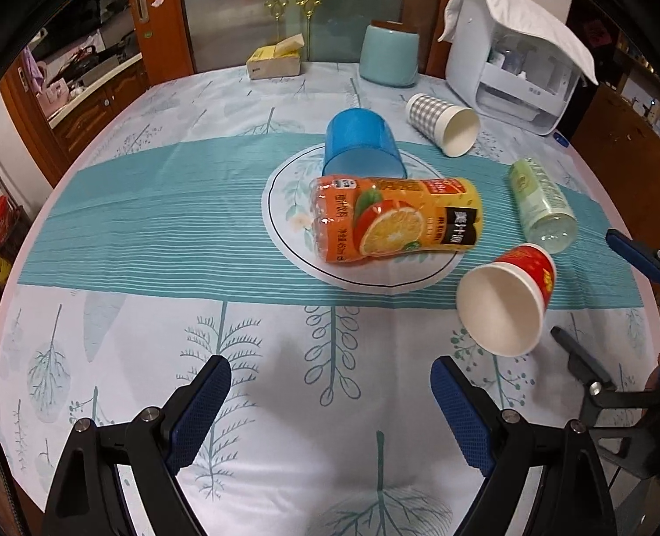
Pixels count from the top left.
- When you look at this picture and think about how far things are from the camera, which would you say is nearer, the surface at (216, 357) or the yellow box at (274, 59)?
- the surface at (216, 357)
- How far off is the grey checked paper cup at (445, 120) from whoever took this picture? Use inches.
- roughly 10.1 inches
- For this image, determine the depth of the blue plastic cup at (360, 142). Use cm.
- roughly 19.9 centimeters
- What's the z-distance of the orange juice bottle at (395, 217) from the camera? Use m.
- roughly 0.170 meters
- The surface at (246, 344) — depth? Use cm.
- roughly 17.2 centimeters
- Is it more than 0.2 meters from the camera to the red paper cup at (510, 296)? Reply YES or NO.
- NO
